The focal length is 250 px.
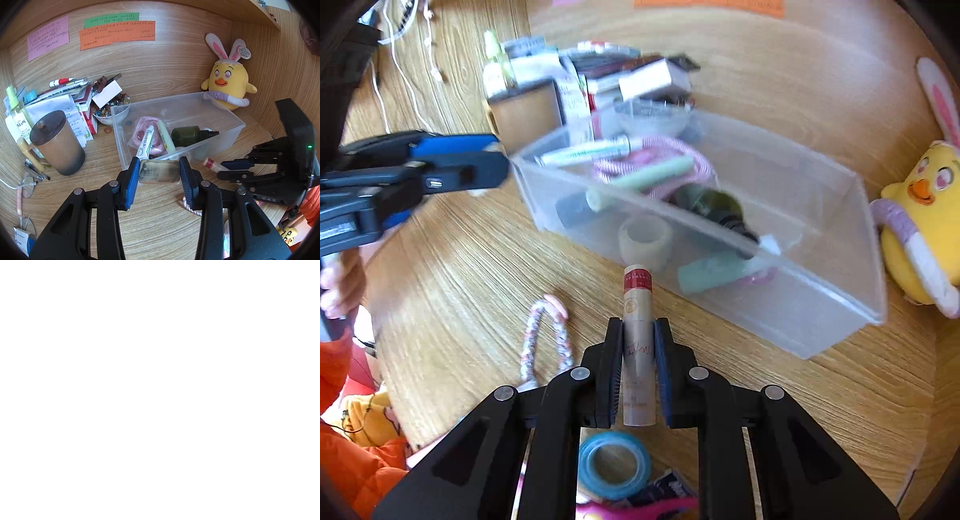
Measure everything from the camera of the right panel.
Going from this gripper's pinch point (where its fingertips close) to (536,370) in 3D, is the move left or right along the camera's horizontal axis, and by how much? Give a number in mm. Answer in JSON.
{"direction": "left", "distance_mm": 64}

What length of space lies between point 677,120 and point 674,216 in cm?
17.3

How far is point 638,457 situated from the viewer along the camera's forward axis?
0.309 feet

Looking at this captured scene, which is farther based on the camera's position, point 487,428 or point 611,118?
point 611,118

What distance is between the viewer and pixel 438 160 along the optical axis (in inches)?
2.95

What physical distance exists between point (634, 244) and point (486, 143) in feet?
0.386

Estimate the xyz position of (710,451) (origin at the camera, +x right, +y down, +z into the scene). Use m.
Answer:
(0.018, 0.046, 0.046)

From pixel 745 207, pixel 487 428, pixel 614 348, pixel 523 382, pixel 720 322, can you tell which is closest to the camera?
pixel 487 428

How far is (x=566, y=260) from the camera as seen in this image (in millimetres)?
195

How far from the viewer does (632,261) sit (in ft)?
0.568

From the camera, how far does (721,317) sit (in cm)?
15.8

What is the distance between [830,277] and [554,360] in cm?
22.8

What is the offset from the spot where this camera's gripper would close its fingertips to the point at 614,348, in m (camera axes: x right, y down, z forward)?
(-0.009, -0.004, -0.036)

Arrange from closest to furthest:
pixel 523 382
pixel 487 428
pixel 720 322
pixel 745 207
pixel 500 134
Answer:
pixel 487 428
pixel 523 382
pixel 720 322
pixel 745 207
pixel 500 134

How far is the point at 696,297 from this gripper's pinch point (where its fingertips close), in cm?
5.0

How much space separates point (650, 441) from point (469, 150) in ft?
0.665

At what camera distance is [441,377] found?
131mm

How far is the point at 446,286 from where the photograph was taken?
7.21 inches

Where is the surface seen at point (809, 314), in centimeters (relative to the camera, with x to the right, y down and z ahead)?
(8.9, 2.5, 10.3)

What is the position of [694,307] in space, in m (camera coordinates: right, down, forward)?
(0.041, 0.029, 0.165)

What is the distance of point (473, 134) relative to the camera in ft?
0.371

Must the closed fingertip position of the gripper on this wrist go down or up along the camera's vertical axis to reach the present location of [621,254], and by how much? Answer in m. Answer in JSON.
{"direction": "up", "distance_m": 0.044}

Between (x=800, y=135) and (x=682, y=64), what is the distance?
0.179 meters

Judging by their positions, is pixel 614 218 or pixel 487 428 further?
pixel 614 218

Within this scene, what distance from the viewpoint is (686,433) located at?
0.114 metres

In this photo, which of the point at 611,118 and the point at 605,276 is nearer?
the point at 605,276

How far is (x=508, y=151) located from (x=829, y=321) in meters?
0.371
